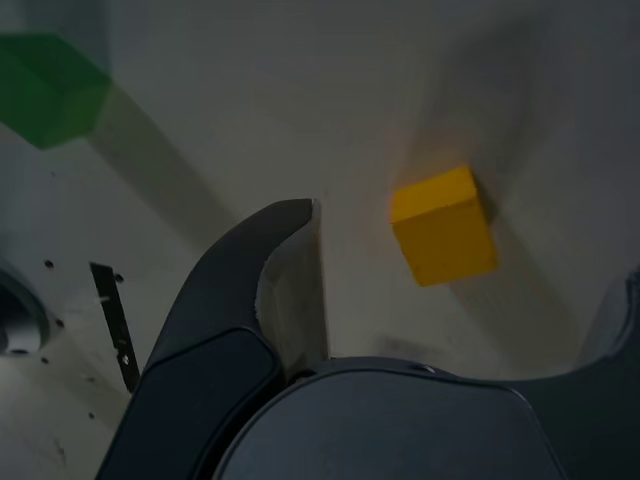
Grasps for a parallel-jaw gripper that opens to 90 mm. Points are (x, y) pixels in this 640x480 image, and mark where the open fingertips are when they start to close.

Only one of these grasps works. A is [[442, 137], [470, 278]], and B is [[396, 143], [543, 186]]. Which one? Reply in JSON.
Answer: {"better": "A", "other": "slips"}

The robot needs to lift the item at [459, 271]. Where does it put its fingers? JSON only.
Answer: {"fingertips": [[387, 235], [504, 197]]}

